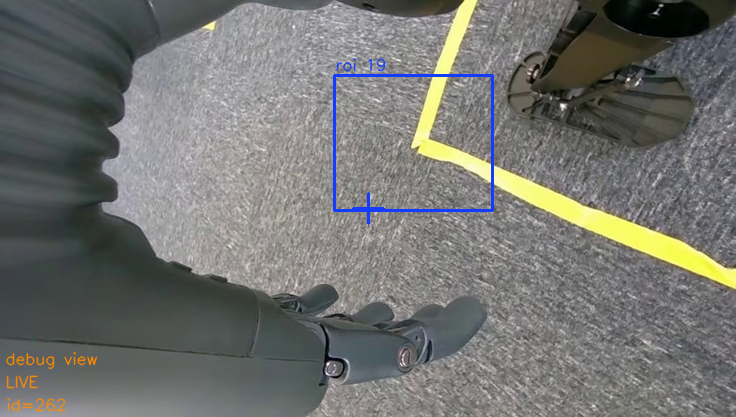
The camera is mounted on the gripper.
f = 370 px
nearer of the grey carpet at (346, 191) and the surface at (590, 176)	the surface at (590, 176)
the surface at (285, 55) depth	70.9 centimeters
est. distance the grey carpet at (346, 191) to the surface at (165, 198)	66.3 centimeters
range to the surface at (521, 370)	41.5 centimeters
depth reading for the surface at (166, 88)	104.4 centimeters
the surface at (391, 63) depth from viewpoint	54.9 centimeters
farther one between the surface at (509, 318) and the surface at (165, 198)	the surface at (165, 198)
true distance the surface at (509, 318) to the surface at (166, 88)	106.6 centimeters
